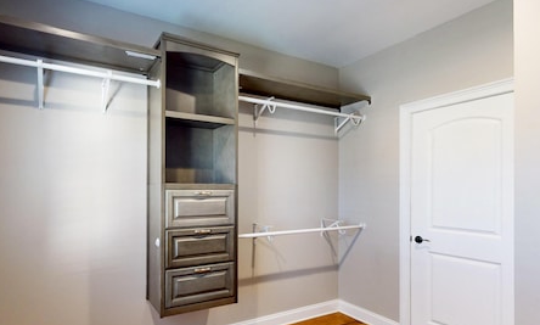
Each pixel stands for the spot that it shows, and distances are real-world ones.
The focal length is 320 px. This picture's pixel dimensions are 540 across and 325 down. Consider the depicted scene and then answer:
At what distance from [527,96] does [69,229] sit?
9.11ft

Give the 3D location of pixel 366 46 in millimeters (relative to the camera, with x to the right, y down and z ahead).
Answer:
(877, -1060, 3147)

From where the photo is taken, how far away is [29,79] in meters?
1.92

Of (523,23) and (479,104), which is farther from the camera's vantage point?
(479,104)

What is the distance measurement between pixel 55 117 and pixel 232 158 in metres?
1.22

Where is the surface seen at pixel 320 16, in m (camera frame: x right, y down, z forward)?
(0.37, -1.11, 2.58)

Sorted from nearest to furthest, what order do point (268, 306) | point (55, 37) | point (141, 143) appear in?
1. point (55, 37)
2. point (141, 143)
3. point (268, 306)

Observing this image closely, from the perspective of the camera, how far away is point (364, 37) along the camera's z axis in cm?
296

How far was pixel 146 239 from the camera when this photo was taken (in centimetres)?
224

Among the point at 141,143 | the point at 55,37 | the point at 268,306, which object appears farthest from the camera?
the point at 268,306

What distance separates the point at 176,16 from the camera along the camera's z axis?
2452mm

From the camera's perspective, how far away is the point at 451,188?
2671 mm

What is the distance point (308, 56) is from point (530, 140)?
204 cm

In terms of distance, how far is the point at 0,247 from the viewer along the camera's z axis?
5.70ft

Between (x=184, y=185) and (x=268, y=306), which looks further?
(x=268, y=306)

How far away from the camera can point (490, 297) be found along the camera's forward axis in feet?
7.85

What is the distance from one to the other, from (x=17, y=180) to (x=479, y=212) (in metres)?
3.22

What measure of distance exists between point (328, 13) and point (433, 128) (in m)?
1.27

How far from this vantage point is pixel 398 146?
9.87 feet

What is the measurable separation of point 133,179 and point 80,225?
473mm

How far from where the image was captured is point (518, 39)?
186 cm

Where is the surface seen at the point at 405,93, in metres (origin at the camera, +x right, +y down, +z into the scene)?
(1.18, -0.60, 3.00)

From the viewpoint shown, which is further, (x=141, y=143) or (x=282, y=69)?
(x=282, y=69)
